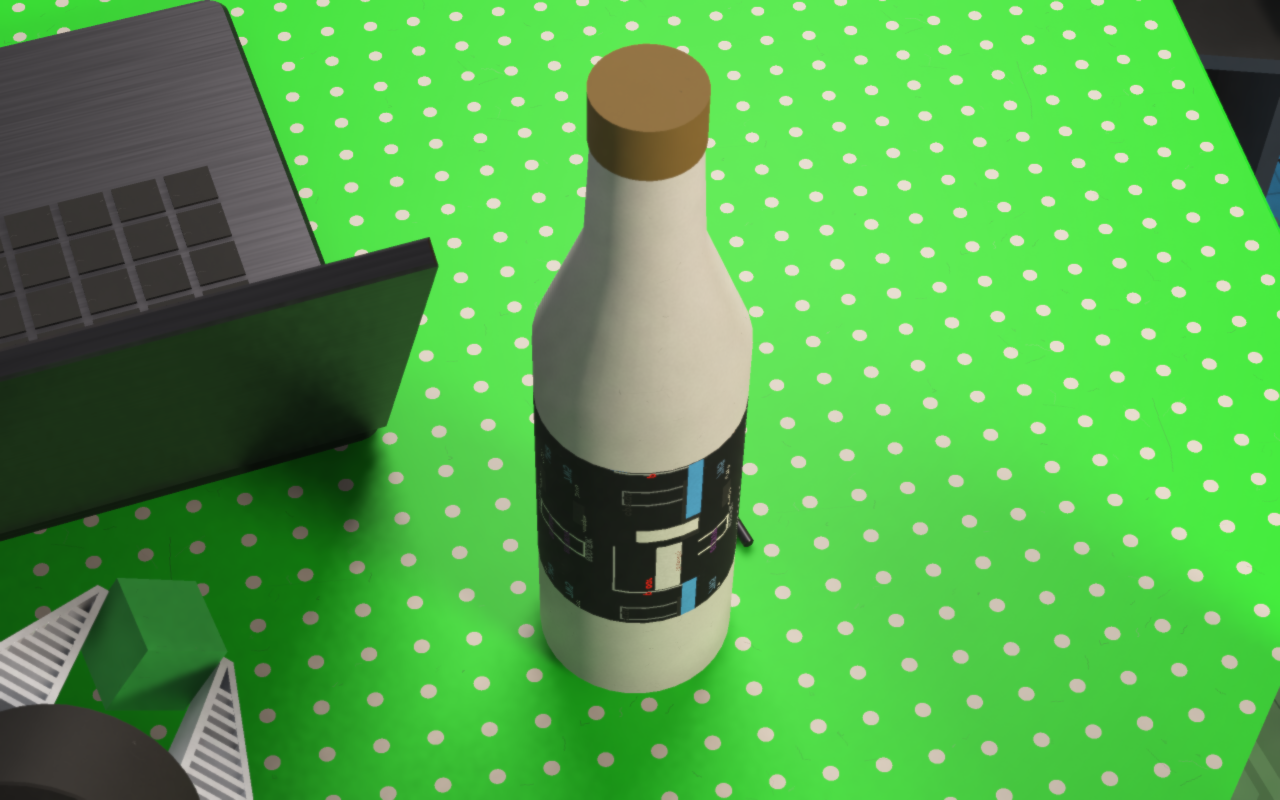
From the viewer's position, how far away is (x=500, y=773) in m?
0.720

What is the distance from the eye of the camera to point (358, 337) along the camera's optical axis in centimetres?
65.3

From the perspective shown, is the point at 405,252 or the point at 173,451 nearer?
the point at 405,252

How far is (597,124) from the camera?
572 mm

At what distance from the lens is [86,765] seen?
549mm

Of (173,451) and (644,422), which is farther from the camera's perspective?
(173,451)

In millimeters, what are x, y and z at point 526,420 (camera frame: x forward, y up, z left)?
(802, -7, 38)

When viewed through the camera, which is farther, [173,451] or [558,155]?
[558,155]

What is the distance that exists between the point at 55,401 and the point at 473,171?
11.22 inches

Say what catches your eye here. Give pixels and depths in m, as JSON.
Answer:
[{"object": "bottle", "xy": [640, 393], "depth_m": 0.625}]

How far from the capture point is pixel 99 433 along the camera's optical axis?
66.7cm

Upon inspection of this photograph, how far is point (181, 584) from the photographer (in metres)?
0.645

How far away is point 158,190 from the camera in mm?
847

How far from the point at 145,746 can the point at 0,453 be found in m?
0.125

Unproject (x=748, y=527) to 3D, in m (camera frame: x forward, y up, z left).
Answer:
(0.777, -0.041, -0.035)

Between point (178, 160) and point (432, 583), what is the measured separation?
0.654ft

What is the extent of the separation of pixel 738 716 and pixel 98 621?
0.666 feet

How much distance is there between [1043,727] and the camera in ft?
2.404
